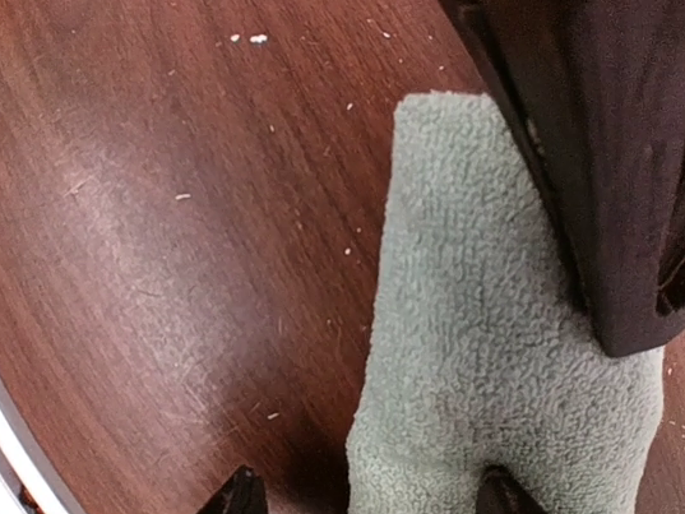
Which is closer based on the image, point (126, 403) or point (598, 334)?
point (598, 334)

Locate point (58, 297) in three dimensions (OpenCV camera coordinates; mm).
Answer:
(-84, 12, 109)

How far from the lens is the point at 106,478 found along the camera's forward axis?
0.11m

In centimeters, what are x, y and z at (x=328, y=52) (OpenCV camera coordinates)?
(-0.5, -6.1, 12.0)

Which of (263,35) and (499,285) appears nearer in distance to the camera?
(499,285)

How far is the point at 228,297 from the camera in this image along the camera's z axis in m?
0.11

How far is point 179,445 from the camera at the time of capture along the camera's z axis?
0.11 m

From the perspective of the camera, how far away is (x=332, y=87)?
11.9cm

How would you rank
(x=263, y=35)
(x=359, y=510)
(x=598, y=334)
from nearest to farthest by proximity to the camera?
1. (x=598, y=334)
2. (x=359, y=510)
3. (x=263, y=35)

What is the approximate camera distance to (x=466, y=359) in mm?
82

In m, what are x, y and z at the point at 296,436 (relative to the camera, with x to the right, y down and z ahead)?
(-0.013, 0.050, 0.114)

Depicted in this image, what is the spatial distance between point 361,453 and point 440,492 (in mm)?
21

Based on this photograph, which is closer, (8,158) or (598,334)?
(598,334)

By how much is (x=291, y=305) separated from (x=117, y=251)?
0.171 feet

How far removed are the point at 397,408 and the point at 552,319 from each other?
1.50 inches

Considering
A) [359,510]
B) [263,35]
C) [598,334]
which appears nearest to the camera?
[598,334]

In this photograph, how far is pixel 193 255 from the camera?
11.4 cm

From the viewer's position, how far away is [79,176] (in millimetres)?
111

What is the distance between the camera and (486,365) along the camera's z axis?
8.1cm

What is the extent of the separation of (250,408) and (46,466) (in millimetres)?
75

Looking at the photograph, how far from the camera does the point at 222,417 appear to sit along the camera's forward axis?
11.2 cm

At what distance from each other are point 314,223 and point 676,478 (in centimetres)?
17.9

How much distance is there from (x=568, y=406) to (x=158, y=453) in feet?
0.36
